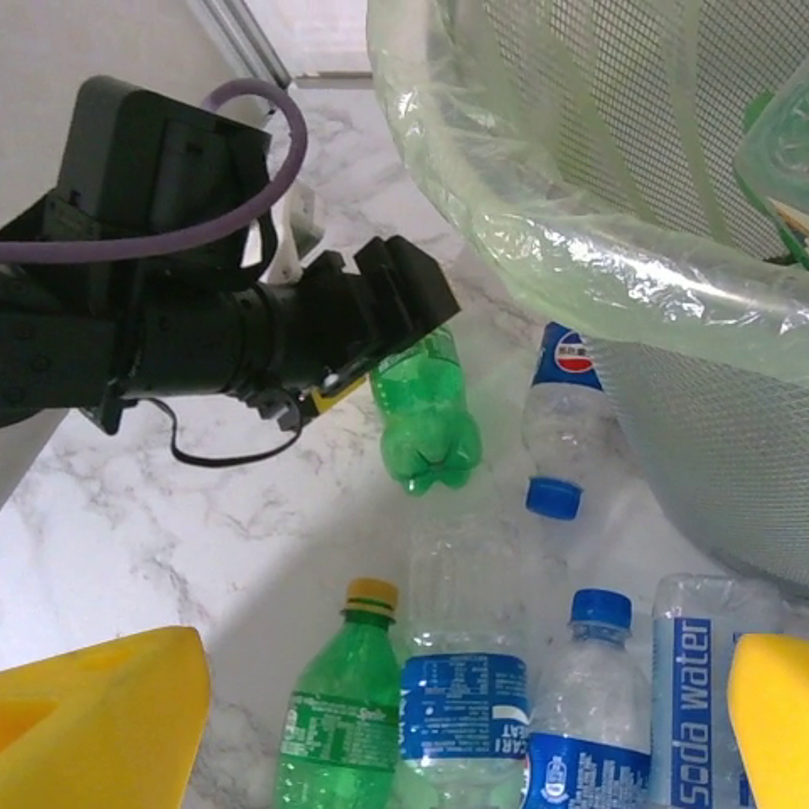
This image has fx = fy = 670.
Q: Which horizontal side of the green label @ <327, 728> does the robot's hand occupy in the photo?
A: right
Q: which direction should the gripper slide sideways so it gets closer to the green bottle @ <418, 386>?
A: left
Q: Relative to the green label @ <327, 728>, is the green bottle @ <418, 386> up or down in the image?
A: up
